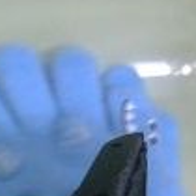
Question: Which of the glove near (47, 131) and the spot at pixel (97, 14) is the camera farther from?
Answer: The spot at pixel (97, 14)

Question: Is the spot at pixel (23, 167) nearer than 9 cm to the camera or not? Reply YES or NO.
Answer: NO

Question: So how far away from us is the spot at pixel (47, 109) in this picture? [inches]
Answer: About 6.8 in

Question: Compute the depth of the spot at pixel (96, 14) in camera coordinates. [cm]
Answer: About 21.3 cm

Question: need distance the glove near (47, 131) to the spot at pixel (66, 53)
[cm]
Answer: About 3.9 cm

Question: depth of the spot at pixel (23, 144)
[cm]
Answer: About 16.2 cm

